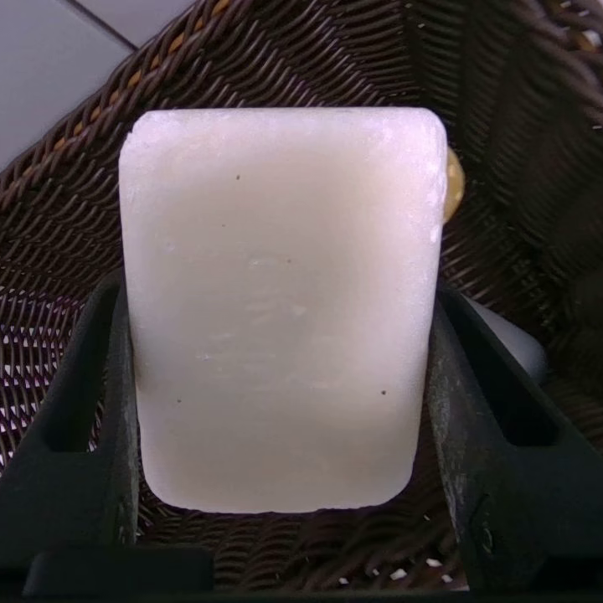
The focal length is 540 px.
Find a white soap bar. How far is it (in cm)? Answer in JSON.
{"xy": [281, 199], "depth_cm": 10.3}
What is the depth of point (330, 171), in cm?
10.1
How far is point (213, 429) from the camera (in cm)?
11.9
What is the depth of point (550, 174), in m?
0.166
